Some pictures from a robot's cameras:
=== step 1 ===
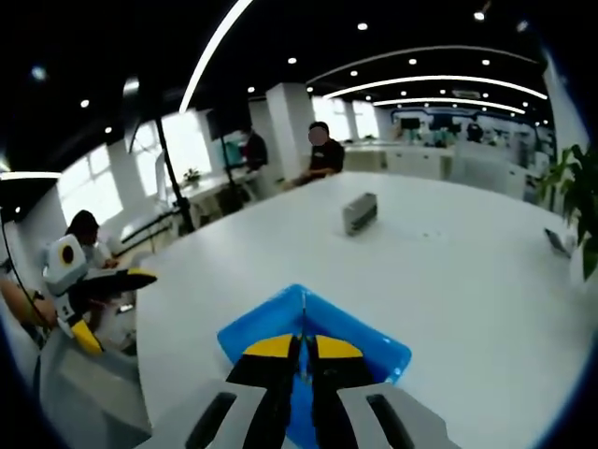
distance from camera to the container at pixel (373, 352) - 16.9cm
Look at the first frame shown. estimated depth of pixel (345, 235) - 45.6cm
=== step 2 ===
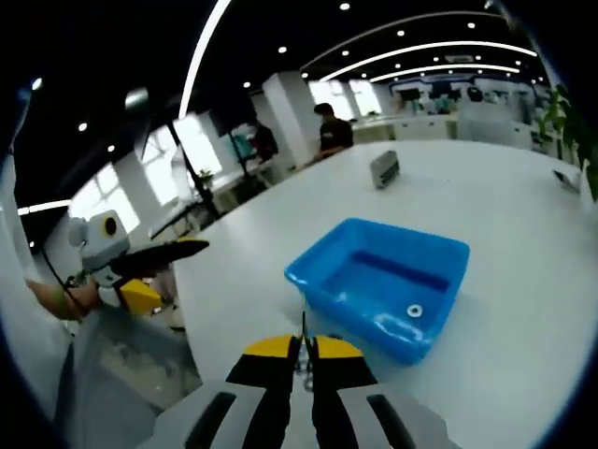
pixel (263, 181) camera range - 230.3cm
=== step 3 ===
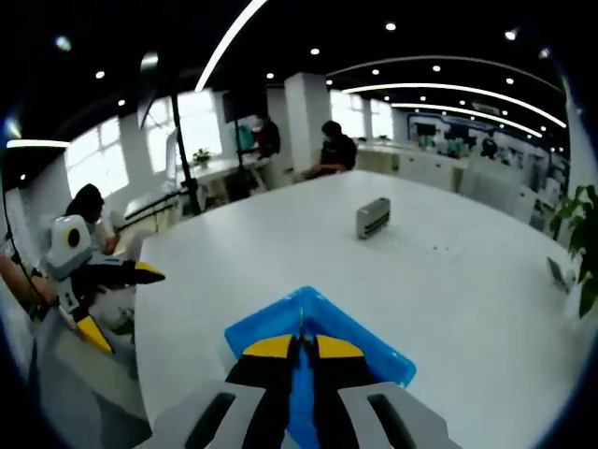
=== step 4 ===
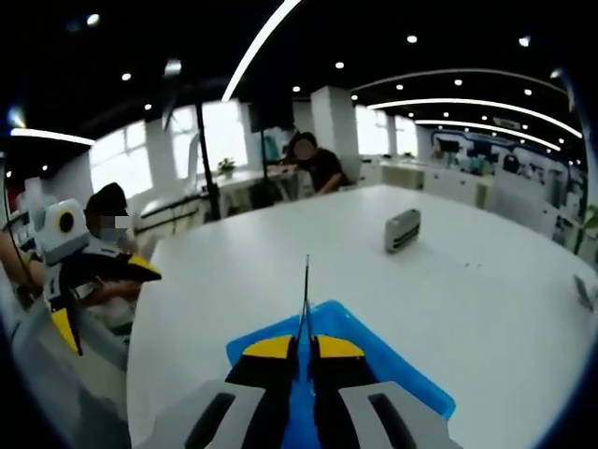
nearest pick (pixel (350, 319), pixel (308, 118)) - Pixel (350, 319)
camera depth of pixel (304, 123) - 406.7cm
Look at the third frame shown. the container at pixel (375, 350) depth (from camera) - 17.0cm
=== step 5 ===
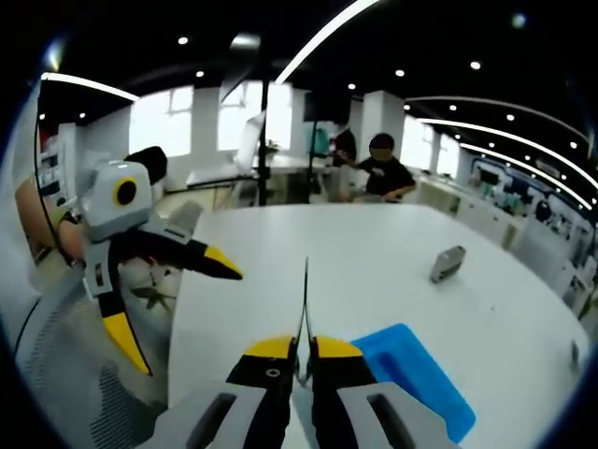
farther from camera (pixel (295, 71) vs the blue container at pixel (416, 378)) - Pixel (295, 71)
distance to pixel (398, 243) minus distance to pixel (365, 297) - 20.2cm
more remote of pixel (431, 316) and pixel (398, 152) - Pixel (398, 152)
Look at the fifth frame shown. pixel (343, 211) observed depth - 72.5cm
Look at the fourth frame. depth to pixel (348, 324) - 17.6cm
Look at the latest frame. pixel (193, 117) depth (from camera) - 303.3cm
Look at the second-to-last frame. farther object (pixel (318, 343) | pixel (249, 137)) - Pixel (249, 137)
